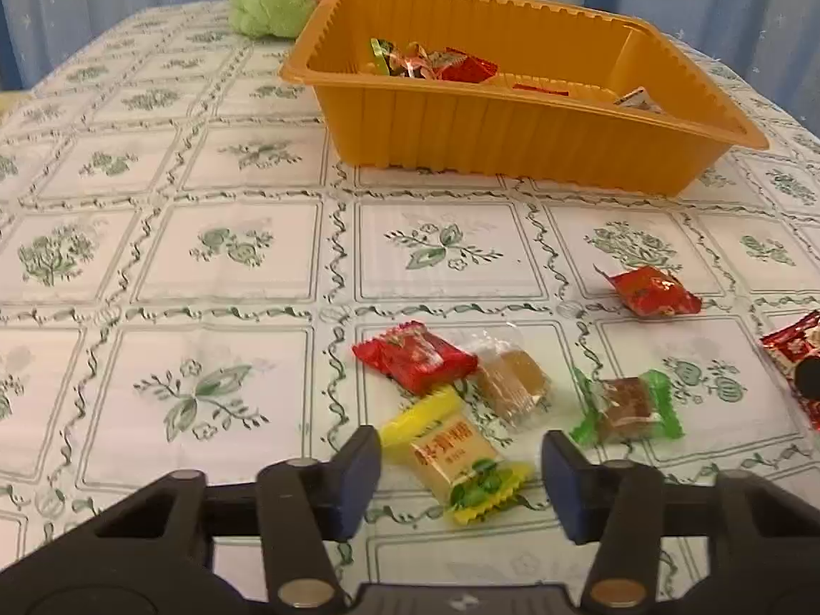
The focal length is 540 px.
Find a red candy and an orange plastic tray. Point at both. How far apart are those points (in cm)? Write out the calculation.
Red candy: pixel (407, 353), depth: about 18.2 cm
Orange plastic tray: pixel (491, 127), depth: about 26.1 cm
Difference across the image: about 11.3 cm
Depth difference = 26.1 - 18.2 = 7.9 cm
Distance = sqrt(difference across the image^2 + depth difference^2) = sqrt(11.3^2 + 7.9^2) = 13.8 cm
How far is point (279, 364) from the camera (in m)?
0.187
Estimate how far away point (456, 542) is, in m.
0.150
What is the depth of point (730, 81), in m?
0.544
